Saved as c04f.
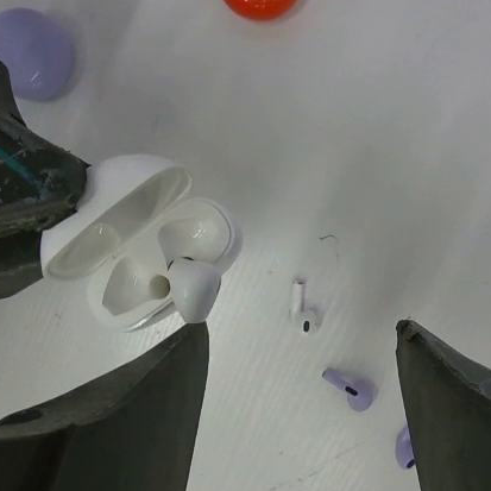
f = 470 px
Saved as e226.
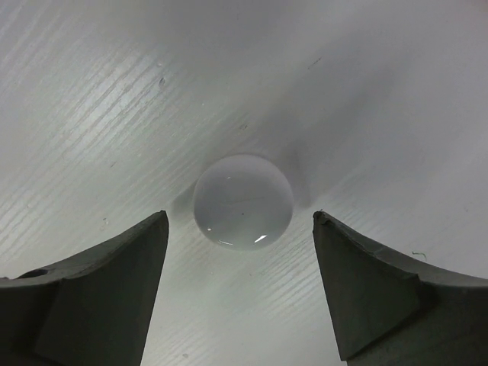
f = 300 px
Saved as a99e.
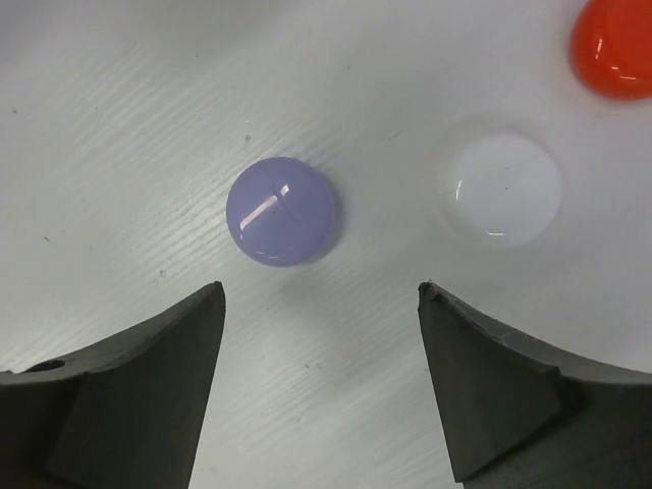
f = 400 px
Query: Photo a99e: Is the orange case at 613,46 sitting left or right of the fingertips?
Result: right
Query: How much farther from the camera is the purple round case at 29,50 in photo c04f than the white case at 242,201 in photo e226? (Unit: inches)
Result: 4.7
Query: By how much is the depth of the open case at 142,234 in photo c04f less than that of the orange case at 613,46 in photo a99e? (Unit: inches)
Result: 0.8
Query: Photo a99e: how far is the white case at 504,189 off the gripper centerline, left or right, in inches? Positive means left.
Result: -2.9
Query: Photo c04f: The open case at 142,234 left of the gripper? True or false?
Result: true
